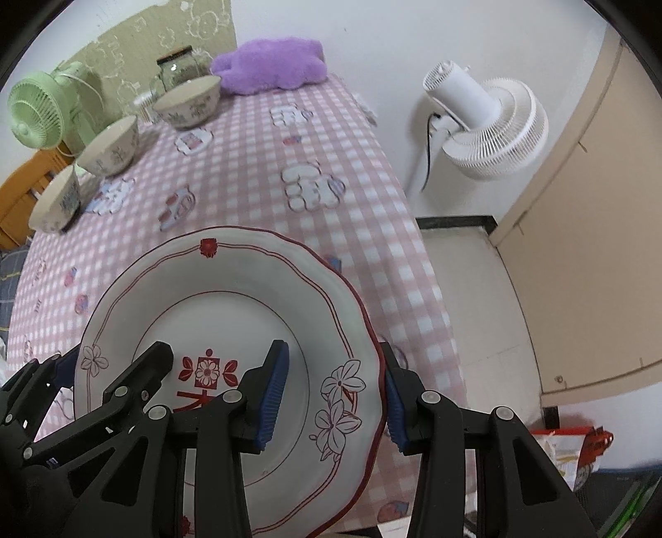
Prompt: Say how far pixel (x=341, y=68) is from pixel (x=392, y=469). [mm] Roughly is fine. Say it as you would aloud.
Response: Six hundred ninety-one millimetres.

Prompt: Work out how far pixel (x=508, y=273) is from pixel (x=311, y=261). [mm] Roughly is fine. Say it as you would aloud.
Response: One thousand two hundred seventy-six millimetres.

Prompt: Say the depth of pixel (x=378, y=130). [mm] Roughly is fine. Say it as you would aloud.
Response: Six hundred twelve millimetres.

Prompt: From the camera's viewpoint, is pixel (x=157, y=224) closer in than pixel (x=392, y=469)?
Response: Nope.

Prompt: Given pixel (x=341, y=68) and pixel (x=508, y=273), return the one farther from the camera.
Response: Pixel (x=508, y=273).

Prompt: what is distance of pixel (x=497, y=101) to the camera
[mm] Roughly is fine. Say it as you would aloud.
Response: Three hundred forty-one millimetres.

